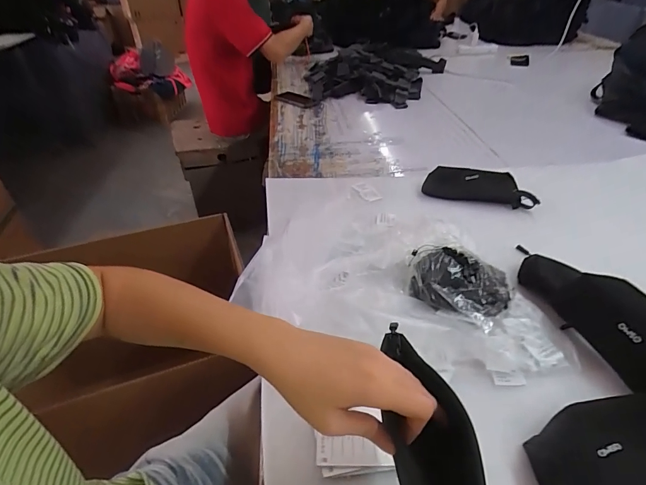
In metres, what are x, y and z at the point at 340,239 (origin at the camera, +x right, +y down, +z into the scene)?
(0.031, -0.006, 0.659)

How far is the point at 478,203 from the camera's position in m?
0.817

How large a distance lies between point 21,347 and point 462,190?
785 millimetres

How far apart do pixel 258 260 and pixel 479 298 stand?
0.325m

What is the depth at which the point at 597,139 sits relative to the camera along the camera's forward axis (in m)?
1.187

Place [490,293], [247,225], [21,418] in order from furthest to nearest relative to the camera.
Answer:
[247,225]
[490,293]
[21,418]

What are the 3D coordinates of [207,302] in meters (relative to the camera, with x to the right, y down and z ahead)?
(-0.105, 0.055, 0.347)

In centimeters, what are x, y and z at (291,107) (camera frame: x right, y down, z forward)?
(-11.5, -48.8, 136.7)

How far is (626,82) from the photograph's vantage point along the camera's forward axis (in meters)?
1.120

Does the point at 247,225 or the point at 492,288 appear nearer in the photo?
the point at 492,288

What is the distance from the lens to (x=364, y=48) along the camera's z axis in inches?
63.69

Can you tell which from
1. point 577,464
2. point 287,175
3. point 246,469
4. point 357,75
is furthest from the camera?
point 357,75

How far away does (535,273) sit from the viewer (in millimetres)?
615

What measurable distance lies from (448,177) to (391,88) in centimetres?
66.8

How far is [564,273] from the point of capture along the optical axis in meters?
0.589

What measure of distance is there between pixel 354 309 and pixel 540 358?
0.256 meters

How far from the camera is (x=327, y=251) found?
587mm

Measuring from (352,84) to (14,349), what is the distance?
1358 millimetres

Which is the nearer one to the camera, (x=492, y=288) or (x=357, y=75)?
(x=492, y=288)

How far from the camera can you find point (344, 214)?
30.01 inches

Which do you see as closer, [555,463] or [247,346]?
[247,346]

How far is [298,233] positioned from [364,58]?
109.3cm

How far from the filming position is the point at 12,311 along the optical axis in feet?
0.871
